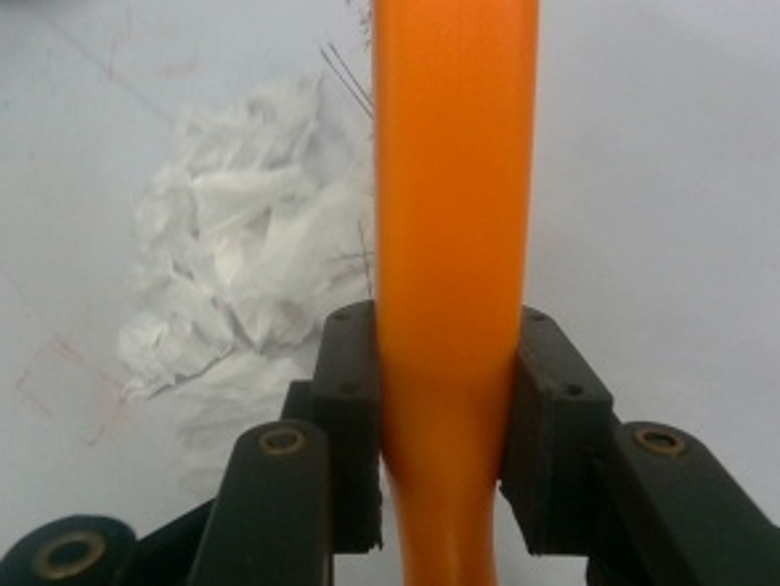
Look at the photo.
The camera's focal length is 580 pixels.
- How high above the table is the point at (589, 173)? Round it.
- around 0 in
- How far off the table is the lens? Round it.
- around 7 in
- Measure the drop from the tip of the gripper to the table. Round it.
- around 3 in
